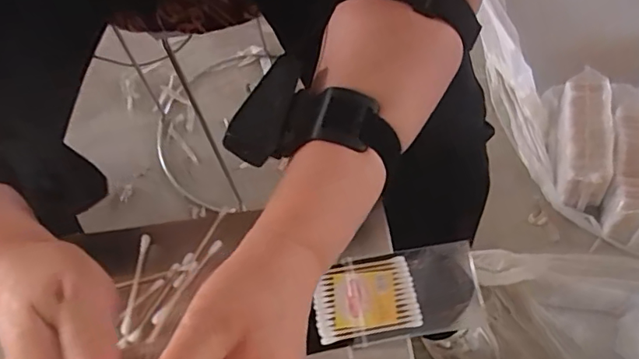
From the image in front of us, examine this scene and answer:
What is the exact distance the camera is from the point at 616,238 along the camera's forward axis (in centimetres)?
79.8

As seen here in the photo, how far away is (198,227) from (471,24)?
25.1cm

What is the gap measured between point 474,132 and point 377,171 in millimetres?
155

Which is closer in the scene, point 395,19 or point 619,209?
point 395,19

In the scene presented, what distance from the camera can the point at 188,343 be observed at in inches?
9.18

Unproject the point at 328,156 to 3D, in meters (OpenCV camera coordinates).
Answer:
(0.006, -0.013, 0.297)

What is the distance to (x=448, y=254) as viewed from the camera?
15.06 inches

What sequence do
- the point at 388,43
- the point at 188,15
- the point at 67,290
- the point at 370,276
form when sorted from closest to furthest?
1. the point at 67,290
2. the point at 388,43
3. the point at 370,276
4. the point at 188,15

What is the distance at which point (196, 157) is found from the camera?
958 mm

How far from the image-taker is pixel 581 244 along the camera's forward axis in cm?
82.5

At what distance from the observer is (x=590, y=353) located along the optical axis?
730mm

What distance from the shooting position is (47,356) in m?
0.239

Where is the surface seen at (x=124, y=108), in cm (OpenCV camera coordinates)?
(-34.9, -12.7, 100.6)

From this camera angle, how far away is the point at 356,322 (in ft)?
1.164

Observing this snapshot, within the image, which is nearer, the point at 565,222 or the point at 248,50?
the point at 565,222

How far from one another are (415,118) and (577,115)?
0.640 m

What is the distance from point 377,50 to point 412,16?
0.102 ft

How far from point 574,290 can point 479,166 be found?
0.481 meters

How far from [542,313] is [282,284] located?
0.639 meters

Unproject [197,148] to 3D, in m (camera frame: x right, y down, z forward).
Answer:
(-0.214, -0.054, 0.963)

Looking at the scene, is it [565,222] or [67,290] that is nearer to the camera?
[67,290]

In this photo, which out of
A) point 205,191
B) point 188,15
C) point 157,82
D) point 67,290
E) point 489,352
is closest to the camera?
point 67,290

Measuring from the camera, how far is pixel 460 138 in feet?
1.390
